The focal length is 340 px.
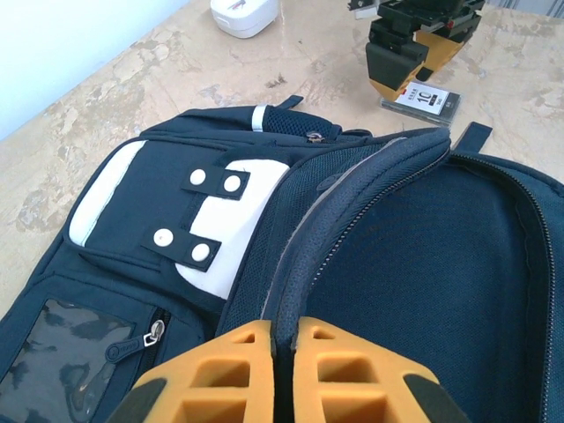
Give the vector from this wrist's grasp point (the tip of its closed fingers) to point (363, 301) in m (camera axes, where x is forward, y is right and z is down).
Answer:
(0.088, 0.044, 0.015)

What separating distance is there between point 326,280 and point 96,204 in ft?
0.704

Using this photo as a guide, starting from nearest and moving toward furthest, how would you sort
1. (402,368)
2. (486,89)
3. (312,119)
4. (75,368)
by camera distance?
(402,368) → (75,368) → (312,119) → (486,89)

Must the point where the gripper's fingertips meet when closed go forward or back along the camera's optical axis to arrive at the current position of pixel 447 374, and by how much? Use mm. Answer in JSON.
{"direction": "forward", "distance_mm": 65}

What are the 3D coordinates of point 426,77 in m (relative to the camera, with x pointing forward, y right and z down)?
(0.437, 0.189, -0.168)

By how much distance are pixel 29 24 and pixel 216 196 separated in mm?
435

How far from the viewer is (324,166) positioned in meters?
0.233

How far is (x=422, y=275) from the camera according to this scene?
0.181 meters

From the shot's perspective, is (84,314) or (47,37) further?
(47,37)

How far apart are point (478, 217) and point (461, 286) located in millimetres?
41

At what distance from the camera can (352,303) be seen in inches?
7.18

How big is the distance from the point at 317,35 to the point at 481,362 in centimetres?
50.7

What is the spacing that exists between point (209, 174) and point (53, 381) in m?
0.182

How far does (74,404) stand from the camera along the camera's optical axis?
21.7cm

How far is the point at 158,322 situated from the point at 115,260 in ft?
0.212

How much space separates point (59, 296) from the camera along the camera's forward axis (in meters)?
0.258

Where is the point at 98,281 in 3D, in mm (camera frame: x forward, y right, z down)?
(258, -136, 55)

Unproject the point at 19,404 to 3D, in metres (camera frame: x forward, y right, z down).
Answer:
(0.223, -0.169, 0.128)

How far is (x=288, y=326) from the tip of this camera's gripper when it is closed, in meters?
0.015

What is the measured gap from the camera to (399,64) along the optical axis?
0.350 m

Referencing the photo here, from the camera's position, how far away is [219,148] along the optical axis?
303 millimetres

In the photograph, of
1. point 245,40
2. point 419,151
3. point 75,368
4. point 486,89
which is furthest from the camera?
point 245,40

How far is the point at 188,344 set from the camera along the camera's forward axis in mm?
220

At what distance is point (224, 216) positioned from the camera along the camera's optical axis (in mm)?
267

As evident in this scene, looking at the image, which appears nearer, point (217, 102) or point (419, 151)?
point (419, 151)

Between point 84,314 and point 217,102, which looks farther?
point 217,102

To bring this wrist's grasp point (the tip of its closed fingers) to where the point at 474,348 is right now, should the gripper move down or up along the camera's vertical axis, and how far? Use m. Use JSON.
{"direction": "down", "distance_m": 0.032}
